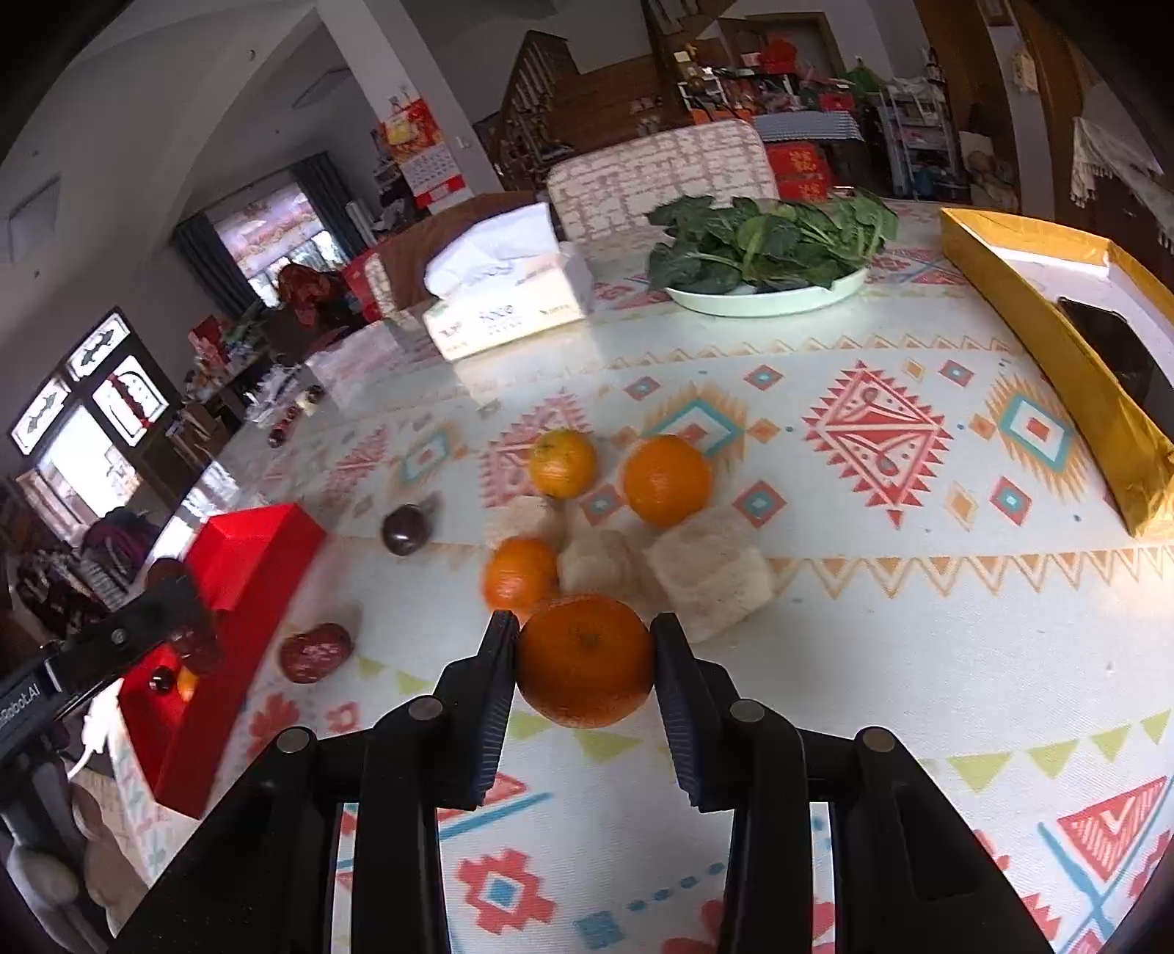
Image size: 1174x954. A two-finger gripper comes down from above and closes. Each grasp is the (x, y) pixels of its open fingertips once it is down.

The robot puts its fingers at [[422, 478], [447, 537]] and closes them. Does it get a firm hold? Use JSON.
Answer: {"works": false, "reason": "slips"}

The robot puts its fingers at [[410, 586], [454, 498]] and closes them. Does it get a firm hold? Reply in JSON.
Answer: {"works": false, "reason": "slips"}

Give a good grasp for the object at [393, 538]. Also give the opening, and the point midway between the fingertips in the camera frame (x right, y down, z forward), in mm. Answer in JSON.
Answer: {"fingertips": [[369, 587], [459, 495]], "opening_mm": 71, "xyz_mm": [-89, 18, 231]}

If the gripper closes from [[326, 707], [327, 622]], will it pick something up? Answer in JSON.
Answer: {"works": true}

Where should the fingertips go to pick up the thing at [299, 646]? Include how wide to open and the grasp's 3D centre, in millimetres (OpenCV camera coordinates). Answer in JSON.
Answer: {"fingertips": [[285, 682], [371, 636]], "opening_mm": 70, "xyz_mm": [-131, 79, 195]}

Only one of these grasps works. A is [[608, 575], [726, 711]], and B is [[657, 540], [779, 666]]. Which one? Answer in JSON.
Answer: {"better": "B", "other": "slips"}

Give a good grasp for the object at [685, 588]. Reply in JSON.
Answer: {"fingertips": [[623, 602], [806, 560]]}

